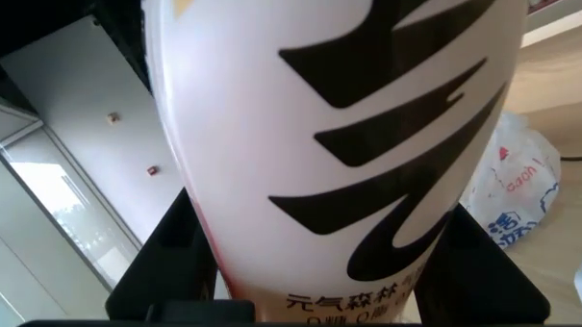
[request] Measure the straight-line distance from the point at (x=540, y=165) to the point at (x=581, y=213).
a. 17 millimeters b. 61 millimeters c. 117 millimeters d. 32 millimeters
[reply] b
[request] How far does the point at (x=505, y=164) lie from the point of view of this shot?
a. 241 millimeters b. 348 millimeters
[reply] b
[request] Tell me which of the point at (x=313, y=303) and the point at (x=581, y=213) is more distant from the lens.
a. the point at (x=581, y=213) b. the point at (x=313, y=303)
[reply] a
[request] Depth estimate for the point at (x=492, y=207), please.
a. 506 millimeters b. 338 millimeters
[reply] b
